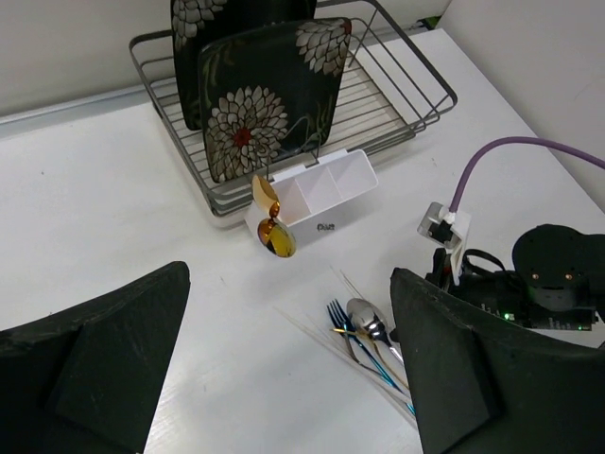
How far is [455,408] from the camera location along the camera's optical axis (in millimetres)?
84

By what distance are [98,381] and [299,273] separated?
1.462 feet

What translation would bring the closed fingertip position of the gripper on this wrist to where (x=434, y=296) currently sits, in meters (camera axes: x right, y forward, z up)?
(0.044, -0.043, -0.002)

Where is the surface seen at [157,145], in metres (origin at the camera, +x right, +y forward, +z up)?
(-0.219, 0.558, 0.129)

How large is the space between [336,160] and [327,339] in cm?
23.7

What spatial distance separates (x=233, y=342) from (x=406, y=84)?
0.60 meters

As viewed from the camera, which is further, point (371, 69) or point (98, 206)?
point (371, 69)

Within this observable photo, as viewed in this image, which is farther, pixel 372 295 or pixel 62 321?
pixel 372 295

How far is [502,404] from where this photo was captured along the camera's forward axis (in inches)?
2.53

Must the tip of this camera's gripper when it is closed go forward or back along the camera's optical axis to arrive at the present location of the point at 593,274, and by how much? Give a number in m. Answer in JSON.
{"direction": "forward", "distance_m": 0.133}

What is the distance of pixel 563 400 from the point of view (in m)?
0.05

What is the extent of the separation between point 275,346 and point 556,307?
0.31 m

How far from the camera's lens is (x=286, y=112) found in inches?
19.33

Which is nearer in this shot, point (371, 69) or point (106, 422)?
point (106, 422)

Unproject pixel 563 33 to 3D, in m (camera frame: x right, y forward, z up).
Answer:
(0.489, 0.687, 0.368)

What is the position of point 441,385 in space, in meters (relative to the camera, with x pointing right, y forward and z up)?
(0.035, 0.093, -0.039)

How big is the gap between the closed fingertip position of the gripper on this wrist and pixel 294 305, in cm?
36.9

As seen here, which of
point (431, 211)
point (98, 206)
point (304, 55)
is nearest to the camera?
point (431, 211)

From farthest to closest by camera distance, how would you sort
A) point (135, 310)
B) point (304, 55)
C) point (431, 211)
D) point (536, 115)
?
point (536, 115), point (304, 55), point (431, 211), point (135, 310)

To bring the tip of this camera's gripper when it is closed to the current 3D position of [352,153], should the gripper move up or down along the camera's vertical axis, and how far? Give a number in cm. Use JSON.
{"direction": "up", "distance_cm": 11.0}

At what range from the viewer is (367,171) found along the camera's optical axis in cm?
46.0

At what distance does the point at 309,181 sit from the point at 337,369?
249mm

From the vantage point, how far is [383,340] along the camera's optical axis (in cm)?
51.6

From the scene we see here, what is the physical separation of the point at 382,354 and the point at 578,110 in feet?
2.04

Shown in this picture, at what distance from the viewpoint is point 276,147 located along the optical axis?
0.52 meters

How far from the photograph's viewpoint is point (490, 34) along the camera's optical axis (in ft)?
2.63

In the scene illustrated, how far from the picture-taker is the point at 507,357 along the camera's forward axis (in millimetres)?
63
